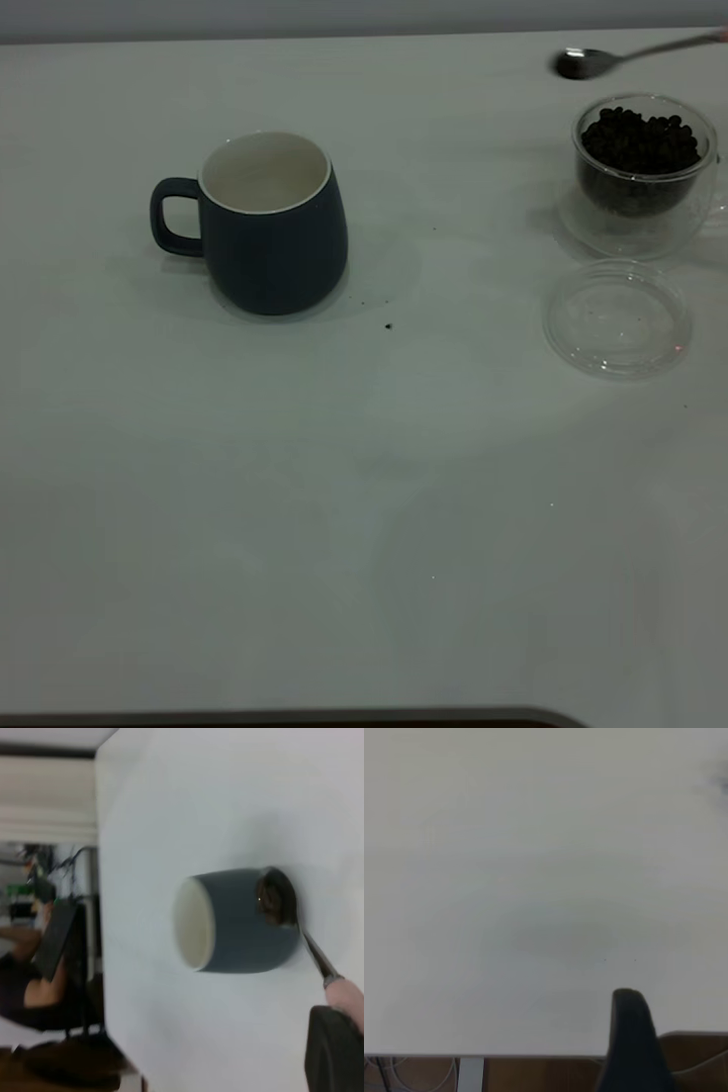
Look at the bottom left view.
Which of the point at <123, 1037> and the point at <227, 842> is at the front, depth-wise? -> the point at <227, 842>
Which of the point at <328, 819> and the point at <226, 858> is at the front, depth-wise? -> the point at <328, 819>
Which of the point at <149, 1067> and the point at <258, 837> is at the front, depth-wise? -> the point at <258, 837>
